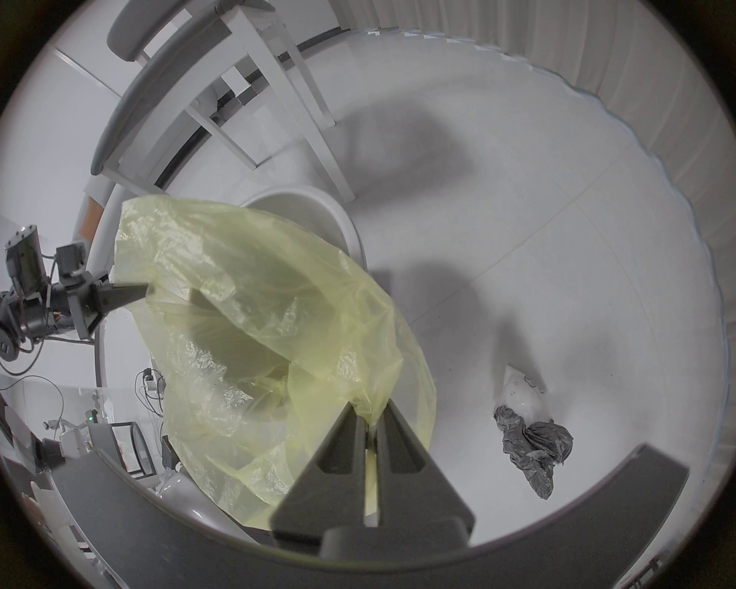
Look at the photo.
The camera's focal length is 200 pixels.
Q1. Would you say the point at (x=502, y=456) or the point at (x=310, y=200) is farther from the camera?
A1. The point at (x=502, y=456).

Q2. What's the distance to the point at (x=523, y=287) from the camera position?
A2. Around 12.0 inches.

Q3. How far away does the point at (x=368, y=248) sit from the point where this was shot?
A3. Around 16.0 inches.

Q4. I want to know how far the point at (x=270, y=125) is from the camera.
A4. Around 27.1 inches.

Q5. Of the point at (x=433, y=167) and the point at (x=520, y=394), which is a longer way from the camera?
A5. The point at (x=433, y=167).

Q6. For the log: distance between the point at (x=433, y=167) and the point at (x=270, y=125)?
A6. Around 32.4 inches.

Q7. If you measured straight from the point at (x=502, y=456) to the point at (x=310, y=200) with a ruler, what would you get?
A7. Around 19.3 inches.

